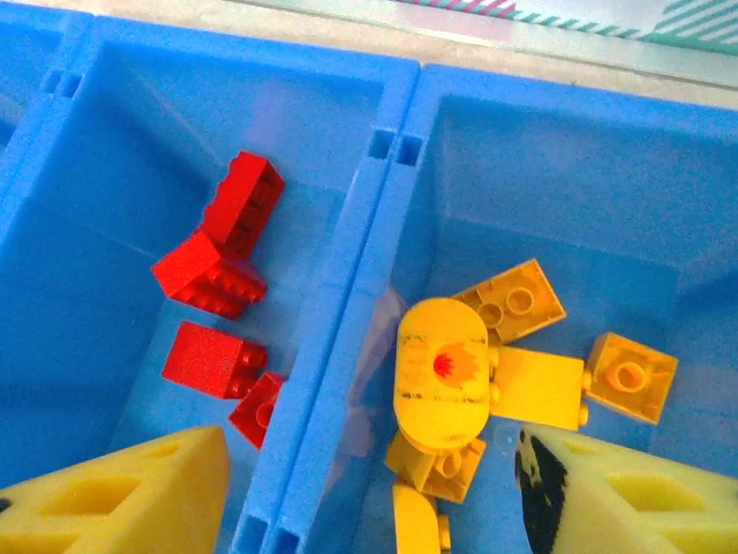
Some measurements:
distance camera to point [221, 82]:
7.9 in
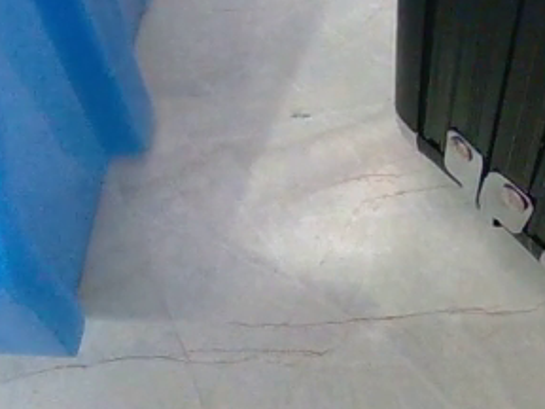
distance camera to point [383, 177]:
7.2 in
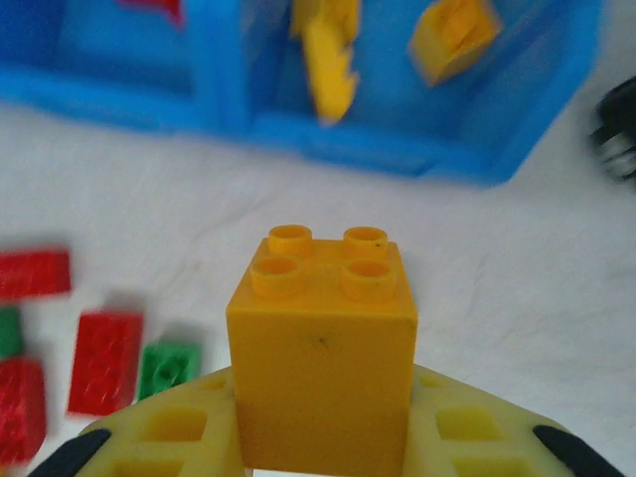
distance camera to point [306, 96]:
10.2 in
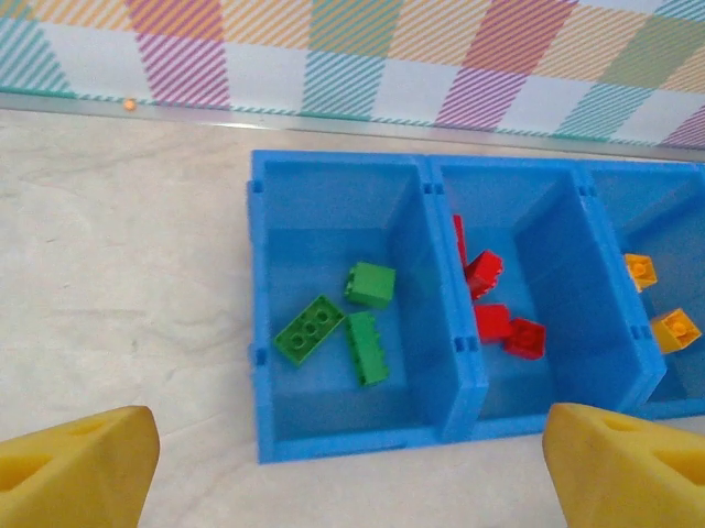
distance camera to point [487, 501]:
14.9 in
